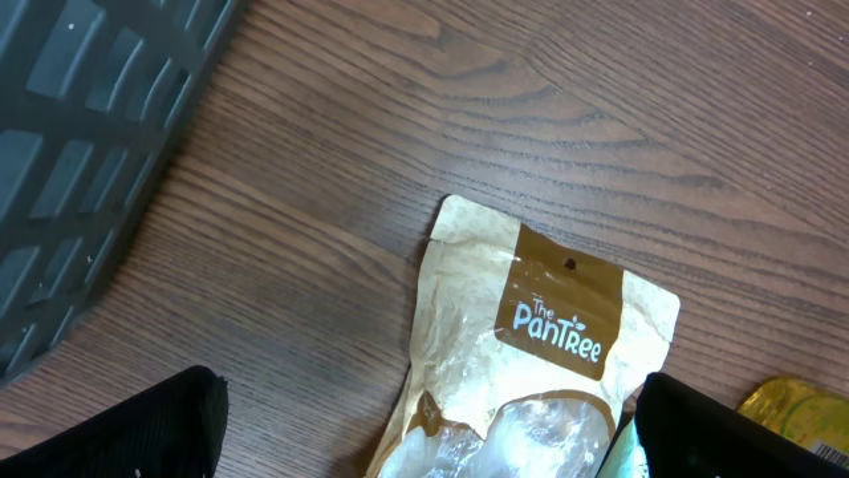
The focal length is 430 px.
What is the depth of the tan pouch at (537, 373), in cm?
23.4
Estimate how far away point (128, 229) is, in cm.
21.2
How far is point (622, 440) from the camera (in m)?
0.235
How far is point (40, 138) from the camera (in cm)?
12.0
